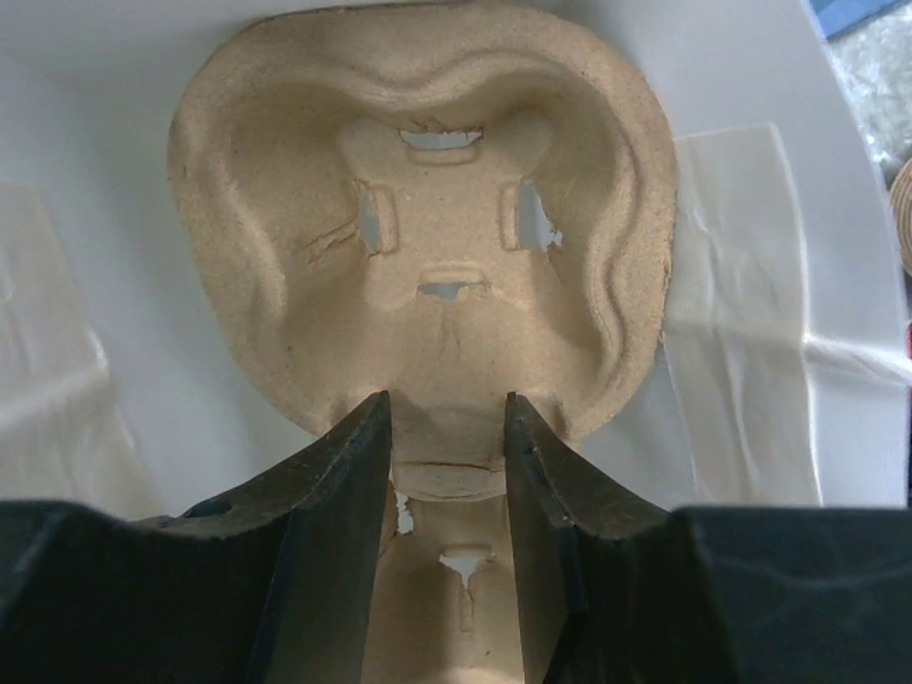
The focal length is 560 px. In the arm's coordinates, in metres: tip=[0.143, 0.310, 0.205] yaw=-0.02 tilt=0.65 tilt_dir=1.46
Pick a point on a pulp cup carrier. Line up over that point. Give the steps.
Pulp cup carrier: at (428, 242)
Spot straight below the gripper: (446, 408)
Error right in the image ≈ -0.004 m
Error up in the image ≈ 0.043 m
Image right, in the arm's axes = (cos(yaw), sin(yaw)) = (cos(-0.02), sin(-0.02)) = (1.000, -0.020)
Image up, in the arm's axes = (-sin(yaw), cos(yaw)) = (0.020, 1.000)
Move = error right * image right + error up * image up = -0.004 * (1.000, -0.020) + 0.043 * (0.020, 1.000) = (-0.003, 0.043) m
Goal = tip + move = (0.143, 0.310) + (-0.003, 0.043) = (0.140, 0.353) m
Length of the move = sqrt((-0.003)^2 + 0.043^2) = 0.043 m
Already lined up (within 0.02 m)? 0.043 >= 0.02, so no
